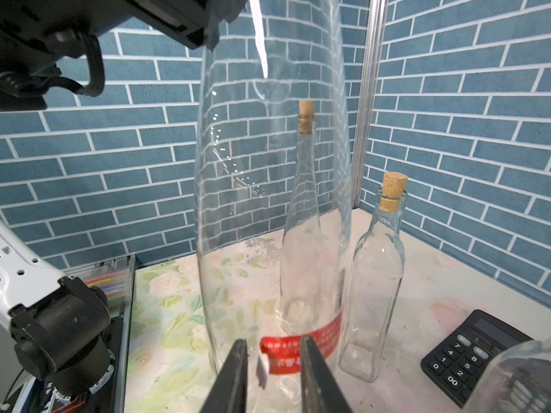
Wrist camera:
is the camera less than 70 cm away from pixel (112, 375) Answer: yep
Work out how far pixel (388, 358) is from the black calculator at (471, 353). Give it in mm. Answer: 114 mm
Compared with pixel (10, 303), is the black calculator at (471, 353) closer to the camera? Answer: nope
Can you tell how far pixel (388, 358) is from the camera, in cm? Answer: 36.1 cm
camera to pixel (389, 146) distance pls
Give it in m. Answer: 0.724 m
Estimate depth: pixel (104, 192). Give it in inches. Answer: 20.2 in
